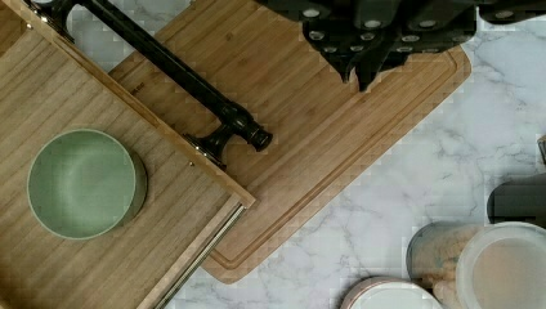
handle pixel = [174, 71]
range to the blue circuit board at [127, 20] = Not found
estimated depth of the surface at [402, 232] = 0.48 m
